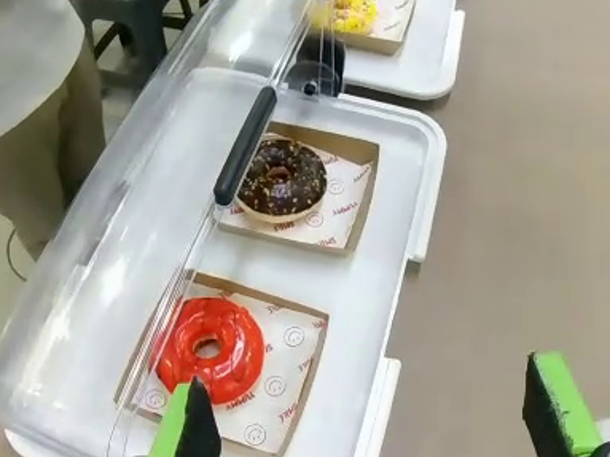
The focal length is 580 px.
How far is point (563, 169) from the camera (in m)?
0.640
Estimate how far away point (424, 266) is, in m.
0.562
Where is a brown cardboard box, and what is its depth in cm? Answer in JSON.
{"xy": [359, 152], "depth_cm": 60.0}
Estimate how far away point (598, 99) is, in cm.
69.9
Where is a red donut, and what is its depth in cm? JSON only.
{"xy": [207, 319], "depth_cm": 46.5}
